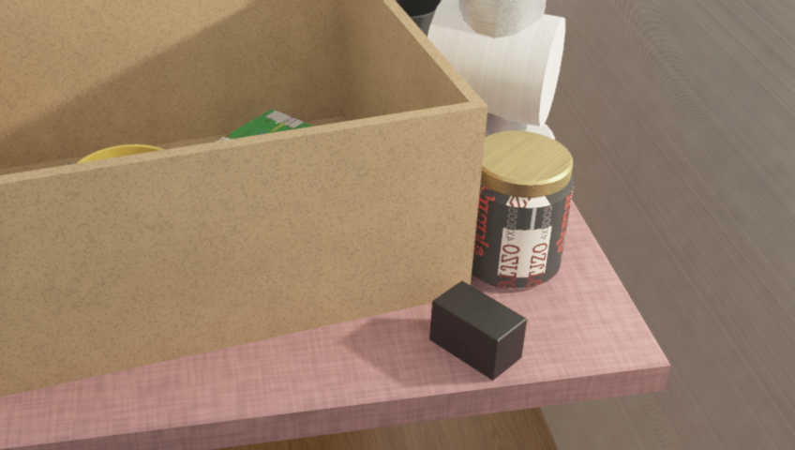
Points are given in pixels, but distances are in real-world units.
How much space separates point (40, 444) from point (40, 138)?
0.34 metres

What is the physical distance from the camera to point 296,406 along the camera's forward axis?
0.71m

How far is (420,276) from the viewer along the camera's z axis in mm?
785

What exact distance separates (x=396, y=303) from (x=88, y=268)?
0.23m

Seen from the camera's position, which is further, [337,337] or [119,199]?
[337,337]

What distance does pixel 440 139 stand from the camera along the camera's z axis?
0.72 meters

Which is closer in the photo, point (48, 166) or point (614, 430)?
point (48, 166)

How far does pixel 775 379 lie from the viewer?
115.6 cm

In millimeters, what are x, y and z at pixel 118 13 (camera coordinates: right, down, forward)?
(-240, -182, 887)

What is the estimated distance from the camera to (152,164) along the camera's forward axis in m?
0.65

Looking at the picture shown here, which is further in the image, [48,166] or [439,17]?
[48,166]

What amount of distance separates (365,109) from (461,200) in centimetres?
23.1

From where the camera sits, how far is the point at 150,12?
897mm

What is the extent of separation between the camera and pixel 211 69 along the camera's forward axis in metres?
0.95

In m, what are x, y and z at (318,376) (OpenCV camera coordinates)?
(-0.057, 0.108, 0.736)

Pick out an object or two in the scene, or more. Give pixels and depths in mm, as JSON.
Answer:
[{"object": "jar", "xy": [521, 209], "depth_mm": 770}]

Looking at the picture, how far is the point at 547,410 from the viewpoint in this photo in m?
1.97

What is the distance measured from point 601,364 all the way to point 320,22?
1.372 feet
